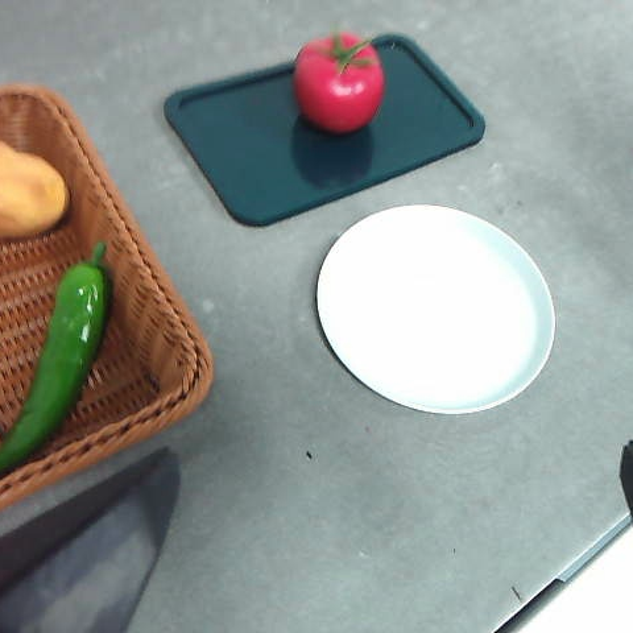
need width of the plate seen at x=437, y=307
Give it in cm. It's about 18.9 cm across.
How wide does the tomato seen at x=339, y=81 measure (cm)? Probably around 7.8 cm.
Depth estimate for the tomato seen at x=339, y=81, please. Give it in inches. It's about 19.6 in away.
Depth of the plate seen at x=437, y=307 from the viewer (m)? 0.475 m.
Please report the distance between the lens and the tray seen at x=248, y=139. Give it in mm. It's roughly 527 mm from the lens.
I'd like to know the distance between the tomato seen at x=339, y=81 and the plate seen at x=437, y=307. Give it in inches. They're about 8.1 in apart.
